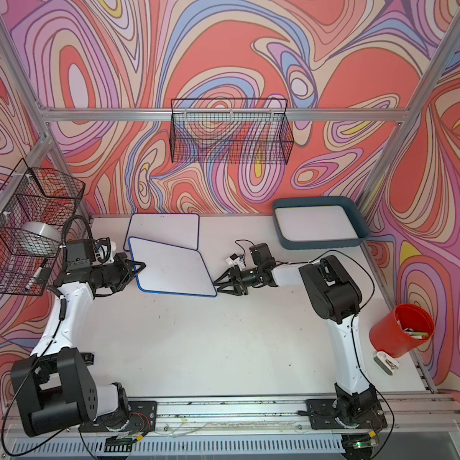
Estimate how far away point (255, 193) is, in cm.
118.5
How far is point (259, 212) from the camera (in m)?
1.259
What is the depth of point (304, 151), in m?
1.034
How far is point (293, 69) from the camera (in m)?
0.841
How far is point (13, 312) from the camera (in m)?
0.808
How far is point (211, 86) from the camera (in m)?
0.873
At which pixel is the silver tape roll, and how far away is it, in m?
(43, 238), 0.707 m
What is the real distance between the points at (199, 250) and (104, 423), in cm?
61.9
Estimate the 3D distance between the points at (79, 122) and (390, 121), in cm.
104.0
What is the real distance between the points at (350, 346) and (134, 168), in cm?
92.0
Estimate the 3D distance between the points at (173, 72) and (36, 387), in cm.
85.7
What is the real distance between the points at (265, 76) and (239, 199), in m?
0.476
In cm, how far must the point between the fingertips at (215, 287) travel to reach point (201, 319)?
11.8
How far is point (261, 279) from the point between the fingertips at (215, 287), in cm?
17.9
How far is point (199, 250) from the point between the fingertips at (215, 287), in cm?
18.3
